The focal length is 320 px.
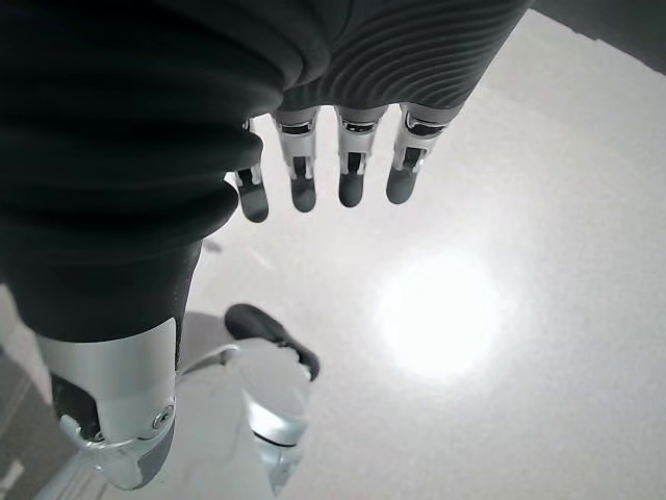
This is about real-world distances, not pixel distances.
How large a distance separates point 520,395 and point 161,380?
2.072ft

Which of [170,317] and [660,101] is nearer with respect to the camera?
[170,317]

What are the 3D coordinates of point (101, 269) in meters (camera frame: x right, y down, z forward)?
(-0.040, 0.003, 0.057)

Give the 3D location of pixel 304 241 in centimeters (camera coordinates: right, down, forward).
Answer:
(-4.4, -2.0, 58.0)

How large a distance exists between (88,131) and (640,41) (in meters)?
0.84

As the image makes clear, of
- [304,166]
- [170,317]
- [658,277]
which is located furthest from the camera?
[658,277]

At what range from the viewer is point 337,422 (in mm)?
566

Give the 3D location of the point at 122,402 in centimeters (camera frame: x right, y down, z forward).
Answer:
(-4.7, 3.4, 7.3)

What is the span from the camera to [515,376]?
0.55m

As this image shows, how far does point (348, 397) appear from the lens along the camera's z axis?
22.32 inches

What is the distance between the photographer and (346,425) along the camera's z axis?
0.56 metres

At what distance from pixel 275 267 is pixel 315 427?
0.29 metres

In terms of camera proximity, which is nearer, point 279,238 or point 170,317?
point 170,317

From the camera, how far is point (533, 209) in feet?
1.82

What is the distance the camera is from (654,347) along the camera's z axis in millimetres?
531

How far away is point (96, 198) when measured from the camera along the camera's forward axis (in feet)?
0.17

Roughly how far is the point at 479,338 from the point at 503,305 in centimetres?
7.0

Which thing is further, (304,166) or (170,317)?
(304,166)

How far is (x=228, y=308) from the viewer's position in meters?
0.57

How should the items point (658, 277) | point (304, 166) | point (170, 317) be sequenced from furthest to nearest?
point (658, 277), point (304, 166), point (170, 317)

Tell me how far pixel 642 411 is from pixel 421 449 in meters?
0.37

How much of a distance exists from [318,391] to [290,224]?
0.30 metres

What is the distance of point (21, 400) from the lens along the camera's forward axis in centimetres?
57.8
